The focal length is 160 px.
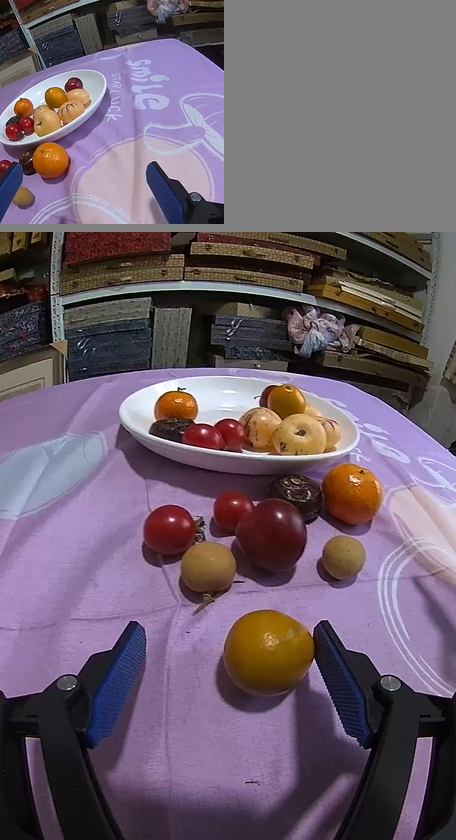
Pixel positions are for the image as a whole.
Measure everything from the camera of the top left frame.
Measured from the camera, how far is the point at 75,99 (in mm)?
279

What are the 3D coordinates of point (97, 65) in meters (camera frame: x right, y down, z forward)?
(-0.045, -0.148, 0.497)

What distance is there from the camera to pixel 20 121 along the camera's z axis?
28.5cm

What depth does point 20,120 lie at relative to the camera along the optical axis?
0.945ft

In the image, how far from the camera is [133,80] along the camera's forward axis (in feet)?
1.143

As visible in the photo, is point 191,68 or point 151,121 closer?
point 151,121

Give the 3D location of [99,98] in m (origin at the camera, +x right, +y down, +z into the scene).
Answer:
(-0.020, -0.022, 0.255)

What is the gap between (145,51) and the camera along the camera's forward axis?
0.506 meters

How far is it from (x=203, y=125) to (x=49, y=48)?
137.3 cm

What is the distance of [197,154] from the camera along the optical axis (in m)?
0.172

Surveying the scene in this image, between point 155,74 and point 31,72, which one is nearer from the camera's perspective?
point 155,74

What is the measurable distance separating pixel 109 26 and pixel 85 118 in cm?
114.2

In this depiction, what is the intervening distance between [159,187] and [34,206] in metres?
0.159

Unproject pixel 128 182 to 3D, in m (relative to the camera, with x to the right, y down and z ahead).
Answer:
(0.021, 0.079, 0.167)

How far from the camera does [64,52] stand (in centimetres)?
128.5

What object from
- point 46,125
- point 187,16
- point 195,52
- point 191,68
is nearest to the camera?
point 46,125

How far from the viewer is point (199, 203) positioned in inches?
2.53

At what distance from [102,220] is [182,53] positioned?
465 millimetres

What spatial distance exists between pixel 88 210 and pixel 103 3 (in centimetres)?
143.5

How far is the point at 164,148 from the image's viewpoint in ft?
0.629

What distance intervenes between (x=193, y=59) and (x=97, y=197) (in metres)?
0.406

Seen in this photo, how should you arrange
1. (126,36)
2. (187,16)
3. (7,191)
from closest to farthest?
(7,191), (187,16), (126,36)

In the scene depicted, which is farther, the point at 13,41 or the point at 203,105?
the point at 13,41
